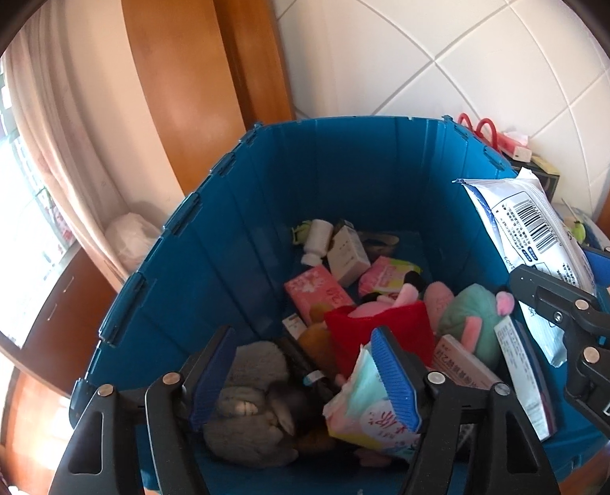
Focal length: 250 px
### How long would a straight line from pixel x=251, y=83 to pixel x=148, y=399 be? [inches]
Approximately 27.4 in

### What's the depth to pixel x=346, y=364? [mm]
Approximately 201 mm

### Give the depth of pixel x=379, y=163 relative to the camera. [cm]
Approximately 48.5 cm

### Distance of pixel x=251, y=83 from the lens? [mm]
Approximately 538 mm

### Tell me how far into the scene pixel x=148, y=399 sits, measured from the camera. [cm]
Approximately 5.1 cm

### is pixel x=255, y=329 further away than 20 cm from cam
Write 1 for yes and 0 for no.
1

